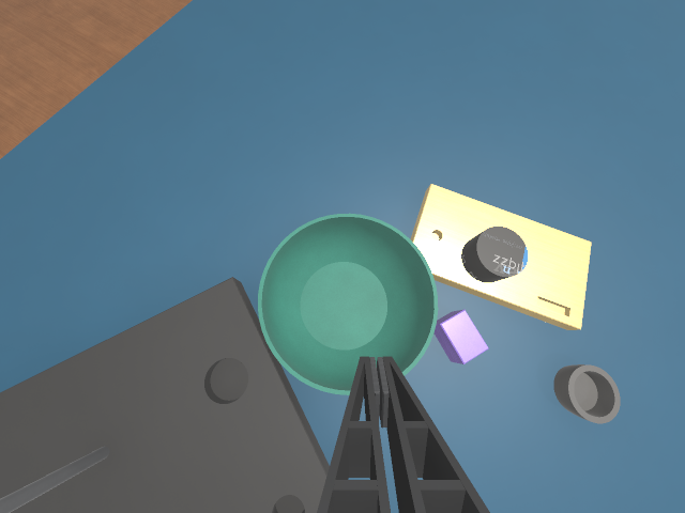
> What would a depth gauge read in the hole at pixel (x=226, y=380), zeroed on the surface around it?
0.3 inches
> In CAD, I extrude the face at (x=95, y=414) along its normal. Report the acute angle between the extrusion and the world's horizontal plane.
90 degrees
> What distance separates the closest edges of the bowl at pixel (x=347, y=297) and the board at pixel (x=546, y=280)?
0.4 inches
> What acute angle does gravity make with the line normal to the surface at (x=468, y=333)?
0 degrees
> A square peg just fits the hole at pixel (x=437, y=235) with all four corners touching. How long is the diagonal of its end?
0.3 inches
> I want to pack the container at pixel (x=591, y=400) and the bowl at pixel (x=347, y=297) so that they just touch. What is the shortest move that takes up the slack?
3.9 inches
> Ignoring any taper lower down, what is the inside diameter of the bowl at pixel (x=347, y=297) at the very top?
3.5 inches
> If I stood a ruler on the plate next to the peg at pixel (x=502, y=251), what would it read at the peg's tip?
0.8 inches
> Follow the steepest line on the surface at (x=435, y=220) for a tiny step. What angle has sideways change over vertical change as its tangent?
90 degrees
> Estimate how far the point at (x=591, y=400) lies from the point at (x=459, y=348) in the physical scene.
3.8 inches
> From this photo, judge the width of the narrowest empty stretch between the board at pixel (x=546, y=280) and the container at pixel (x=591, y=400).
0.8 inches
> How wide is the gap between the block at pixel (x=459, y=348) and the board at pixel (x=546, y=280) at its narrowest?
0.7 inches
